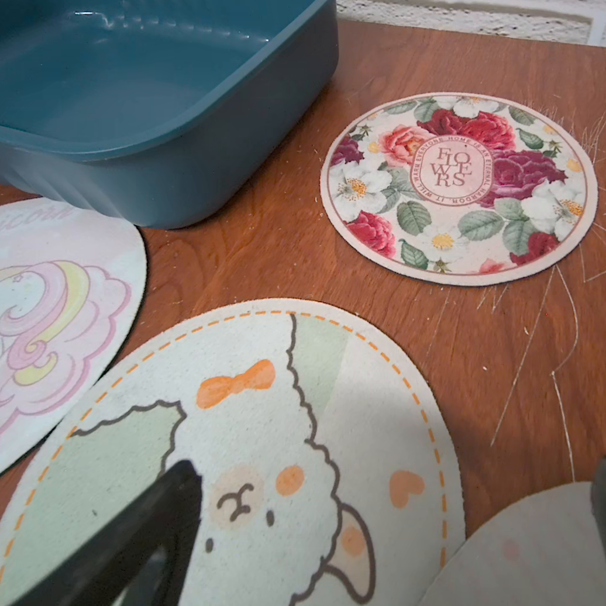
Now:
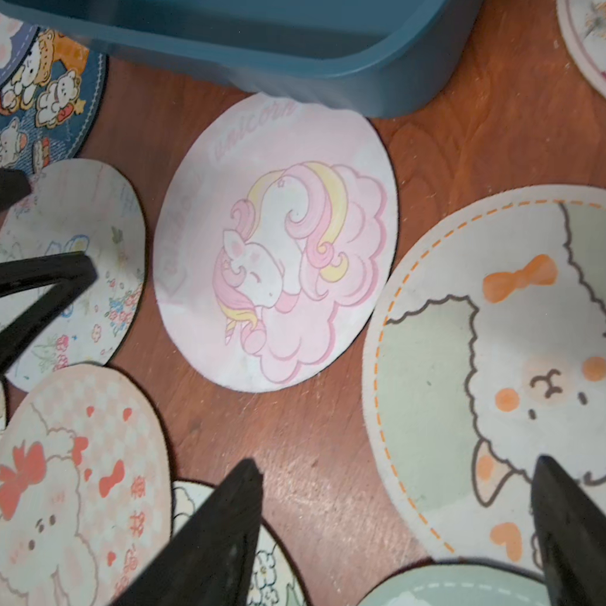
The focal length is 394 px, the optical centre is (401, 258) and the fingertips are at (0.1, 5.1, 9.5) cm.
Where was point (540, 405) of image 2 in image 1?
[222, 532]
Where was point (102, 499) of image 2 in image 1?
out of view
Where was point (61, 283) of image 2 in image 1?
out of view
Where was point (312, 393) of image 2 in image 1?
out of view
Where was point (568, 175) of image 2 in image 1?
[304, 293]
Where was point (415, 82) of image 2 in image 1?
[175, 191]
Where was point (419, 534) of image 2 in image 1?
out of view
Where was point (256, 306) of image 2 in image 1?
out of view
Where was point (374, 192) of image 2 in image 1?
[119, 293]
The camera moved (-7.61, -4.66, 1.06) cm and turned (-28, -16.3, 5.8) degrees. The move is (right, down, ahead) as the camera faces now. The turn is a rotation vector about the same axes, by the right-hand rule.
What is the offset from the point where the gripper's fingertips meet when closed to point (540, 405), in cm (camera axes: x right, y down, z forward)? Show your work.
In image 1: (222, 532)
Lens distortion: small
Corrected for the turn = (222, 532) rotated by (28, 16.3, -5.8) degrees = (378, 303)
Disparity in x = 378 - 540 = -162 px
Pixels from centre = 378 - 401 = -23 px
Depth = (focal length * move right - pixels from centre * move ahead) / disparity = (394 * (-7.61) - (-23) * 1.06) / (-162) = (-2998.34 - (-24.38)) / (-162) = -2973.96 / (-162) = 18.4 cm
Right of the camera ~ 6.5 cm
Down from the camera ~ 6.4 cm
From the fingertips = (right, down, depth) - fingertips = (6.5, 6.4, 18.4) - (0.1, 5.1, 9.5) = (6.4, 1.3, 8.9) cm
Is that point where the fingertips would close? no
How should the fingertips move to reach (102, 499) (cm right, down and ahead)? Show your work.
In image 1: out of view, so can't triangulate
Depth by eye ~ 25.6 cm
Right of the camera ~ -19.4 cm
Down from the camera ~ 14.6 cm
From the fingertips = (right, down, depth) - fingertips = (-19.4, 14.6, 25.6) - (0.1, 5.1, 9.5) = (-19.5, 9.5, 16.1) cm
Is that point where the fingertips would close? no
